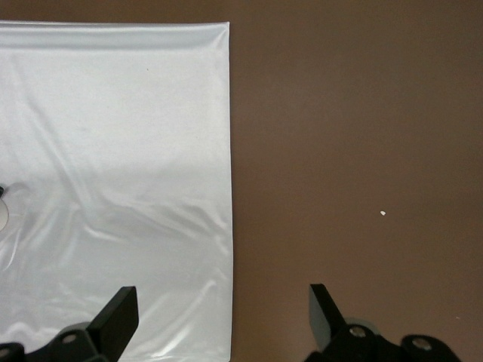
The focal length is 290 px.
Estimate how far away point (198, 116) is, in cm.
54.3
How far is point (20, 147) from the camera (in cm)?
54.6
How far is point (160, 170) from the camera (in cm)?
55.8
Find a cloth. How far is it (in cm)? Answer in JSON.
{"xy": [114, 151], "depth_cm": 55.1}
